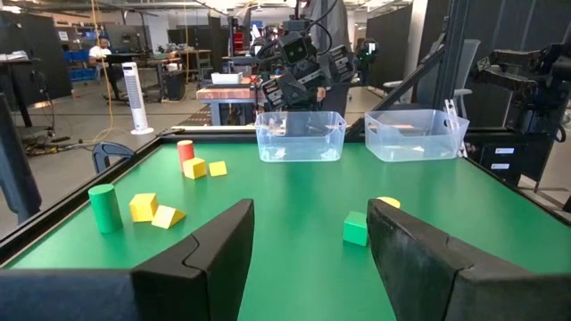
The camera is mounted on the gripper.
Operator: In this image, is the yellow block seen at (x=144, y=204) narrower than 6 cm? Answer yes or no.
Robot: yes
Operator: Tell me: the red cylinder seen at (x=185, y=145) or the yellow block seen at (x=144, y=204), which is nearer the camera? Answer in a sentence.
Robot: The yellow block is closer to the camera.
